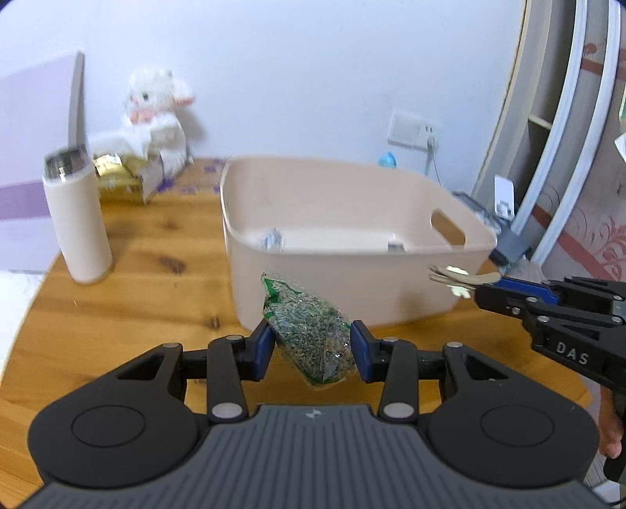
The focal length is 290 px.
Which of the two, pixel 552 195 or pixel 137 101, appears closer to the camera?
pixel 137 101

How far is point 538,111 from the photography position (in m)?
0.681

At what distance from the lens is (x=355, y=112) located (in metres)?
0.660

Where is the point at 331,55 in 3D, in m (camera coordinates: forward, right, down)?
(0.557, 0.041, -0.454)

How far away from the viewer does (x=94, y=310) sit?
248mm

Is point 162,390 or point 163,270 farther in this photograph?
point 163,270

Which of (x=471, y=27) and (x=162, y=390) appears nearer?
(x=162, y=390)

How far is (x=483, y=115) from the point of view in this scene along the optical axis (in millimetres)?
725

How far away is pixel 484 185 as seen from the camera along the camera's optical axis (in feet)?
2.865

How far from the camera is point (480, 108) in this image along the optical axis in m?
0.708

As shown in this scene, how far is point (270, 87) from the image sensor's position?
0.578 meters

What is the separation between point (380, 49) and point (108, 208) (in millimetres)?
678

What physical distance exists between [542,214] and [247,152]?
0.864m

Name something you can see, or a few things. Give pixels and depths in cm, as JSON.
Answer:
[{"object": "keys", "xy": [460, 278], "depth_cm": 19.2}, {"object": "beige plastic basket", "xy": [352, 286], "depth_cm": 23.9}, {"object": "white plush toy", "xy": [156, 113], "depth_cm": 45.3}, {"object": "wooden table", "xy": [137, 313], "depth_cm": 26.2}, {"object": "cream flask", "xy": [78, 224], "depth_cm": 23.4}]

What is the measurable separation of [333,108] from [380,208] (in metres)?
0.349

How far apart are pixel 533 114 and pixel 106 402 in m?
1.133

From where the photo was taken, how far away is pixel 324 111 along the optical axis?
64.2 centimetres

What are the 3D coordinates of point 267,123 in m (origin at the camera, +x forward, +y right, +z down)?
(0.631, -0.110, -0.304)
